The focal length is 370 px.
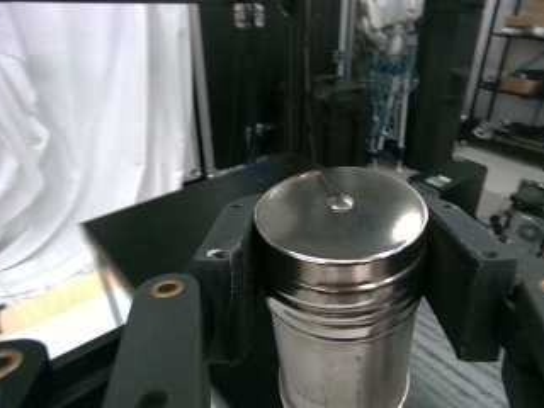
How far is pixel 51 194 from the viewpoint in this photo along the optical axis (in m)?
1.617

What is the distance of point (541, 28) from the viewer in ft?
7.285

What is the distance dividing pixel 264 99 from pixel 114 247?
77.15 inches

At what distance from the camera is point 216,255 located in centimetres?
7.6

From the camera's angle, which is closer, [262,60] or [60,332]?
[60,332]

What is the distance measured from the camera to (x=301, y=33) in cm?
120.5

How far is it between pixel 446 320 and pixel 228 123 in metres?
2.046

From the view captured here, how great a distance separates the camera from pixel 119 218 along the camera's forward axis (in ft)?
0.914

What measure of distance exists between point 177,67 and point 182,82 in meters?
0.070

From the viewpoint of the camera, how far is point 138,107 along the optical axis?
1653mm

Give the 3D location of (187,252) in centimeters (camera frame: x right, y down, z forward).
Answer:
(-5.3, 3.1, 24.0)

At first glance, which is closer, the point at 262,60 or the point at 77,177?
the point at 77,177

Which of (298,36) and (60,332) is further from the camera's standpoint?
(298,36)

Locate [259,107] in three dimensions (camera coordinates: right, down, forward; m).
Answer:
(-0.067, -0.545, 2.107)

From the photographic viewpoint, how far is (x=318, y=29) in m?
2.143

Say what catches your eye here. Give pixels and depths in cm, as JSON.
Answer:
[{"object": "shiny metal canister", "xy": [339, 284], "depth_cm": 7.3}]

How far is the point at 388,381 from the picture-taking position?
3.37 inches

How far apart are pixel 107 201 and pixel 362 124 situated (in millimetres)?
1367
